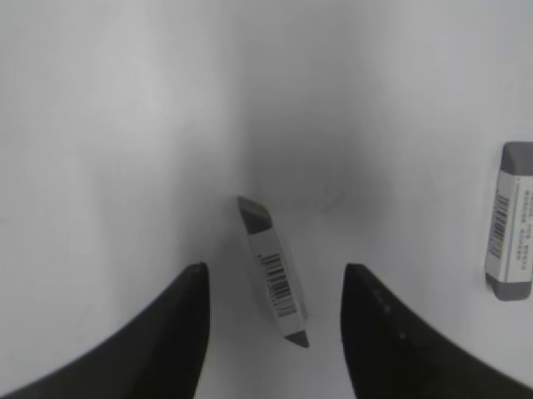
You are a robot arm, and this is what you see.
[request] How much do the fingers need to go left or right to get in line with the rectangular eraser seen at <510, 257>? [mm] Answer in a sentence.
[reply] I'd say 97 mm to the right.
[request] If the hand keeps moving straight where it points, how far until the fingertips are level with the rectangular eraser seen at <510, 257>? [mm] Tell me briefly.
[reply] About 49 mm, forward only.
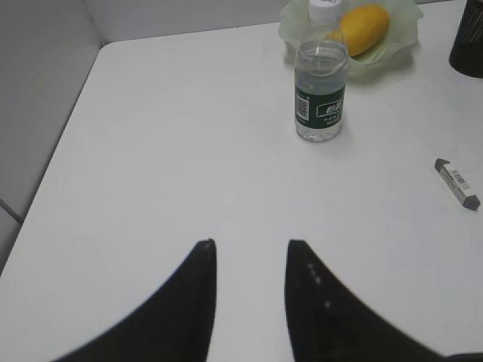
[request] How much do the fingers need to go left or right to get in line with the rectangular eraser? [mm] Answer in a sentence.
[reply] I'd say 218 mm to the right.
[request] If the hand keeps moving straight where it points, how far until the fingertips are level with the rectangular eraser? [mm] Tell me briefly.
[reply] About 269 mm, forward only.
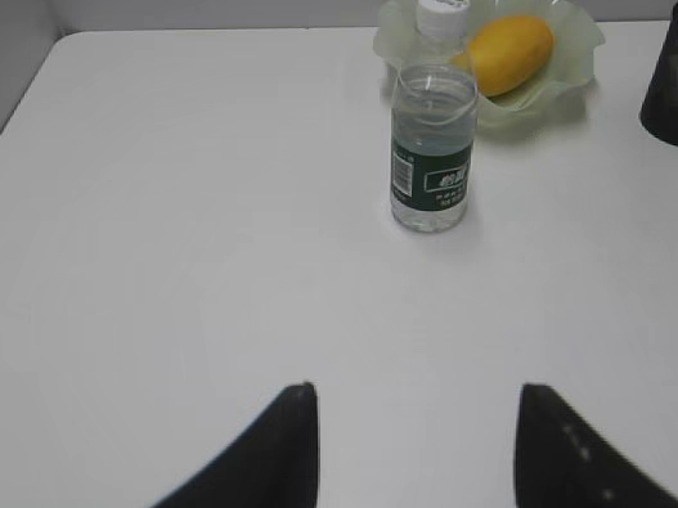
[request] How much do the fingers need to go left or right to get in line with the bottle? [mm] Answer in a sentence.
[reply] I'd say 18 mm to the right.
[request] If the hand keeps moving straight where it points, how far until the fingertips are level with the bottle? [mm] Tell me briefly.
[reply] About 317 mm, forward only.
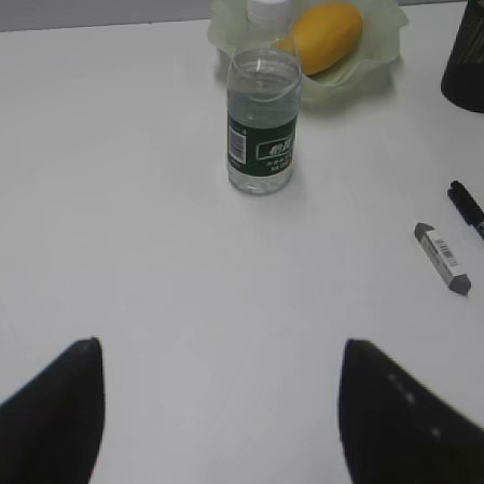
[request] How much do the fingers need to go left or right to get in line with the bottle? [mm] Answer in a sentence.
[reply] I'd say 37 mm to the right.
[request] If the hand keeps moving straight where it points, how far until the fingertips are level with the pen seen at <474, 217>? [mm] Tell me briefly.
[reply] About 319 mm, forward only.
